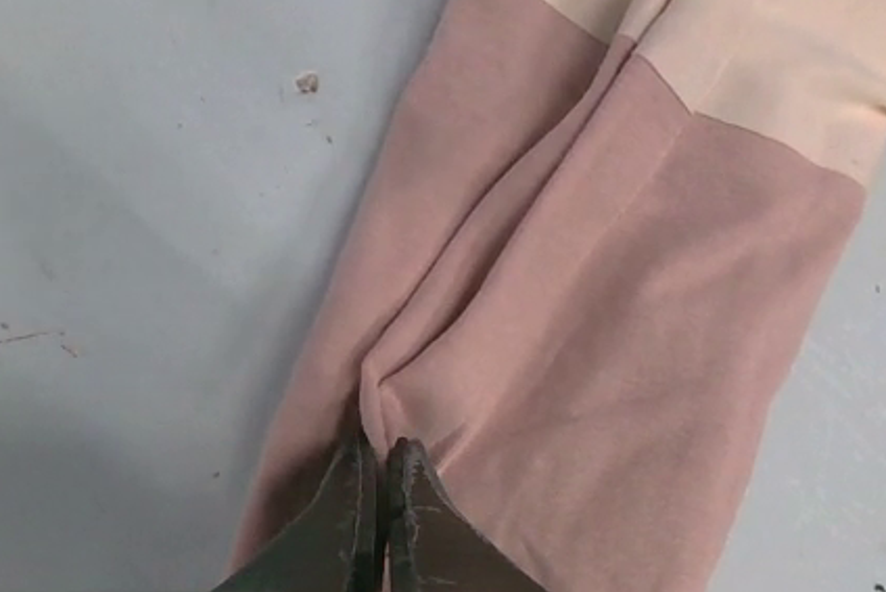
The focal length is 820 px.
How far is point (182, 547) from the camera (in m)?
0.152
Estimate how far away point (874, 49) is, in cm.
16.3
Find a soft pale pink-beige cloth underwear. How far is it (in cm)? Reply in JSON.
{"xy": [653, 101], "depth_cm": 15.5}
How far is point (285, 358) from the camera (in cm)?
15.4
